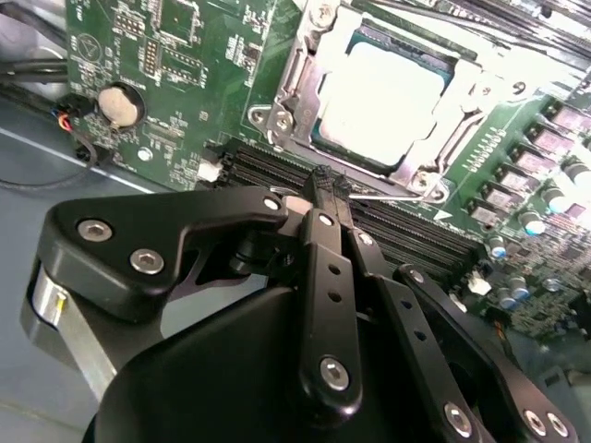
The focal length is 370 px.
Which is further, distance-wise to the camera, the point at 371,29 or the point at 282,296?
the point at 371,29

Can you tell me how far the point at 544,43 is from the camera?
0.13 meters

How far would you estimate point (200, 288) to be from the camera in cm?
10.0

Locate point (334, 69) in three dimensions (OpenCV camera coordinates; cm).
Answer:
(1.6, -6.0, 14.6)

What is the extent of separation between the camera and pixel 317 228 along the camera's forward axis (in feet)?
0.36

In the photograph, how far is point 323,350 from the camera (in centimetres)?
6.5

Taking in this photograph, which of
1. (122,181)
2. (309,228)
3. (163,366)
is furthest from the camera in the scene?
(122,181)

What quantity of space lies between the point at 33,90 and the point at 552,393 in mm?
318

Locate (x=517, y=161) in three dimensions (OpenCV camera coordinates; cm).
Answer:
(9.4, -2.4, 15.3)

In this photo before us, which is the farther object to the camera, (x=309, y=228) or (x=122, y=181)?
(x=122, y=181)

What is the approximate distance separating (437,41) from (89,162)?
171mm

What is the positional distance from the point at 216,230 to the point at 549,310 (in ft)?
0.67

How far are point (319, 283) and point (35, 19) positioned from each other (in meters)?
0.20

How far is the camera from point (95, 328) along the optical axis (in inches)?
2.59

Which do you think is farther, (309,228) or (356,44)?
(356,44)

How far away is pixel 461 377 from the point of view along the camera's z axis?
9.4cm

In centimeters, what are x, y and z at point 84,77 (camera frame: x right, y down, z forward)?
(-10.3, -7.0, 17.8)

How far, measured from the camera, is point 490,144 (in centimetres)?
15.8

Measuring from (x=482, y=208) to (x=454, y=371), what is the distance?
0.10 meters

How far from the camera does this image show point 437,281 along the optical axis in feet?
0.67

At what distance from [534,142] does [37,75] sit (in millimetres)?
242

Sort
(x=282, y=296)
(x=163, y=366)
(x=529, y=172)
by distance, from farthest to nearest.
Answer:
(x=529, y=172)
(x=282, y=296)
(x=163, y=366)

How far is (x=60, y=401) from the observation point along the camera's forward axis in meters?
0.12
